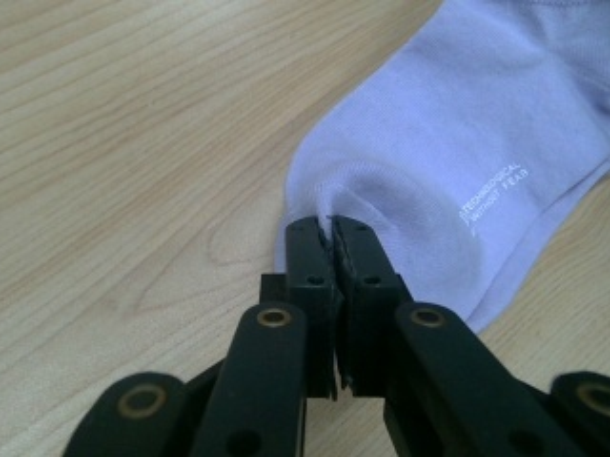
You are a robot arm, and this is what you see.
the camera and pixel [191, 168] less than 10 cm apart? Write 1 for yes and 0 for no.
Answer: 0
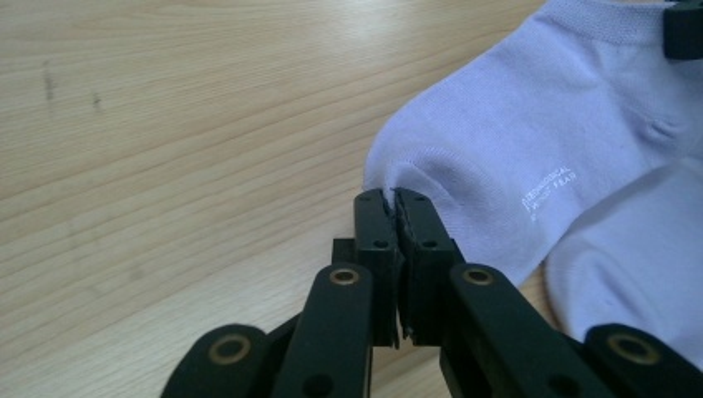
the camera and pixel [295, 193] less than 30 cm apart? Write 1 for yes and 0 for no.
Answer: 1
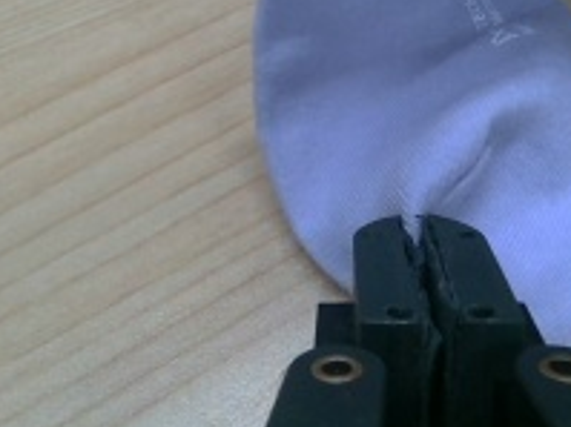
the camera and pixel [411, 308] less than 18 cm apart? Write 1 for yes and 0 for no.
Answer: 1
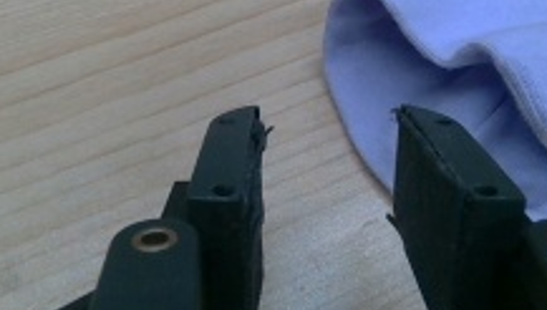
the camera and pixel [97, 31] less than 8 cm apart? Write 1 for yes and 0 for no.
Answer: 0
